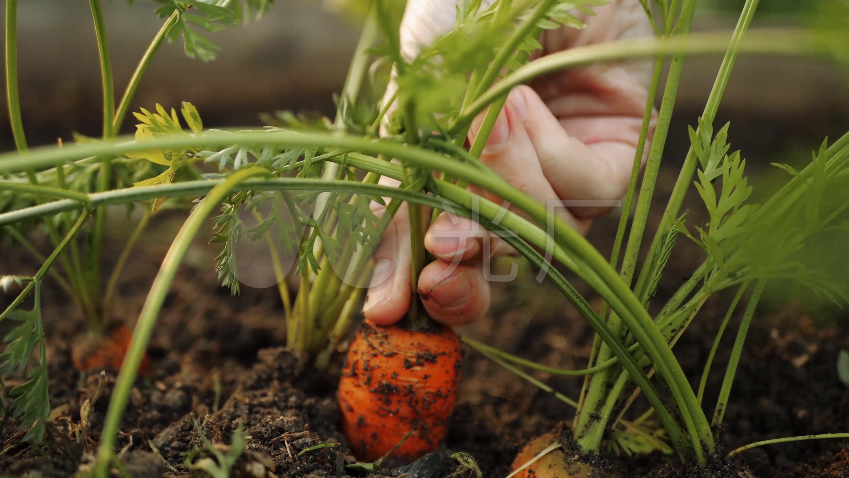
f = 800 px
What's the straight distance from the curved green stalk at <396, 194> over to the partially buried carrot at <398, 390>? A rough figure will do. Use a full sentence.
The direct distance between the curved green stalk at <396, 194> and the partially buried carrot at <398, 390> works out to 10 centimetres.
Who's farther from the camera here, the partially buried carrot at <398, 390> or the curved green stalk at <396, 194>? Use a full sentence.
When the partially buried carrot at <398, 390> and the curved green stalk at <396, 194> are compared by camera distance, the farther is the partially buried carrot.
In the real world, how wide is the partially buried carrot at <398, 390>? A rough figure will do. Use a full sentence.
The real width of the partially buried carrot at <398, 390> is roughly 4 centimetres.
